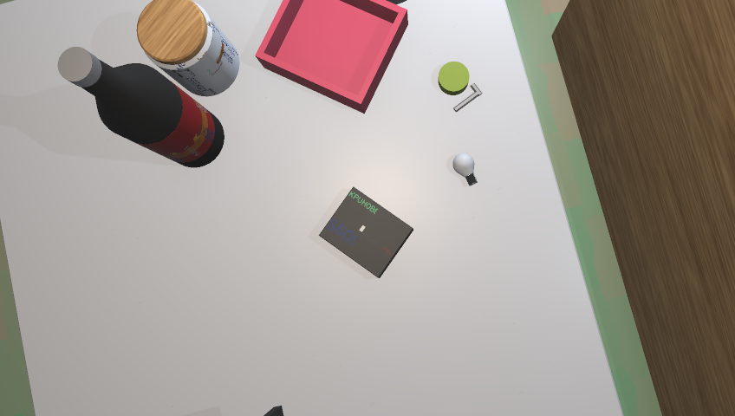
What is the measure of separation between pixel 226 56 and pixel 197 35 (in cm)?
7.9

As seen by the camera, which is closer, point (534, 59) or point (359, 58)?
point (359, 58)

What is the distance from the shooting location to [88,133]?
0.883 m

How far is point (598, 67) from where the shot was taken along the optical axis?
1384mm

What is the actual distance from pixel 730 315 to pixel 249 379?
0.747 metres

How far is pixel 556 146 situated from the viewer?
1642 mm

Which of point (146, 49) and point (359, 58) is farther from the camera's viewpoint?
point (359, 58)

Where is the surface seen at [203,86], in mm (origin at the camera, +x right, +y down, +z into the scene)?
(-198, -147, 826)

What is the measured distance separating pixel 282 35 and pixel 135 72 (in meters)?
0.252

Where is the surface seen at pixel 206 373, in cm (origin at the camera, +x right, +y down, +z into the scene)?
(-19.7, 20.2, 83.7)

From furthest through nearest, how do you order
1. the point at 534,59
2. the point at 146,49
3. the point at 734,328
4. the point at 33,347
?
the point at 534,59, the point at 734,328, the point at 33,347, the point at 146,49

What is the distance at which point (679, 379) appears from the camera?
4.525 ft

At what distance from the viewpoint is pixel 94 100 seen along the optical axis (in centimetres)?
88.7

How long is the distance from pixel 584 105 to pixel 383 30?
83.0 centimetres

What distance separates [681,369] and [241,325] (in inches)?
37.14

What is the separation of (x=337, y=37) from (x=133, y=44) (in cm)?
26.9

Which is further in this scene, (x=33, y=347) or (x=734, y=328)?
(x=734, y=328)

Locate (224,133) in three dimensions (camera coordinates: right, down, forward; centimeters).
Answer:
(-18.2, -9.5, 86.7)

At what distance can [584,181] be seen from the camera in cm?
162.8

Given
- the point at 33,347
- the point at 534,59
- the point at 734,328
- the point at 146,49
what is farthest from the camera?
the point at 534,59

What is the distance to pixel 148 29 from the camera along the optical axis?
74.4cm

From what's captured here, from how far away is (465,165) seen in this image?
81.2 cm

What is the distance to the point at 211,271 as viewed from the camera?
2.789ft
